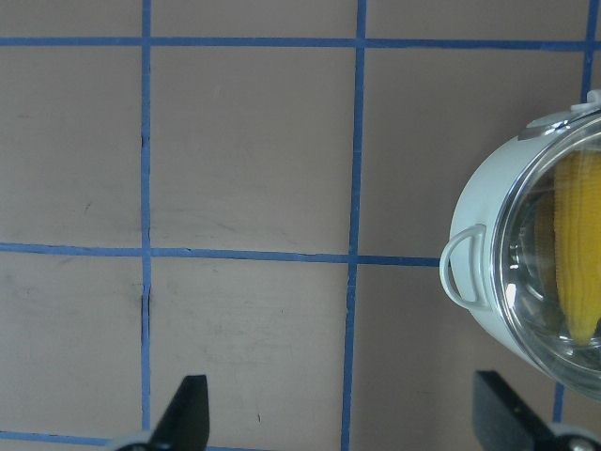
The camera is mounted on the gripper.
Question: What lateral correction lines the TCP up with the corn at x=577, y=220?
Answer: Right by 23.2 cm.

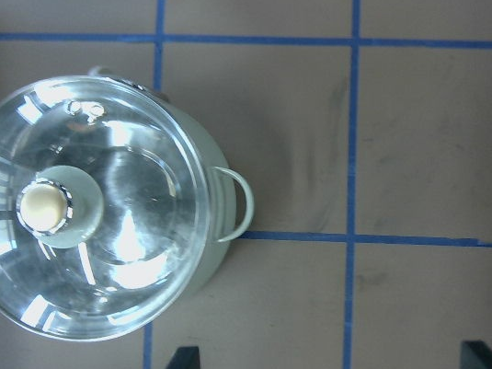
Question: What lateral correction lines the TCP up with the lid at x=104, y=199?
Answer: Left by 19.1 cm.

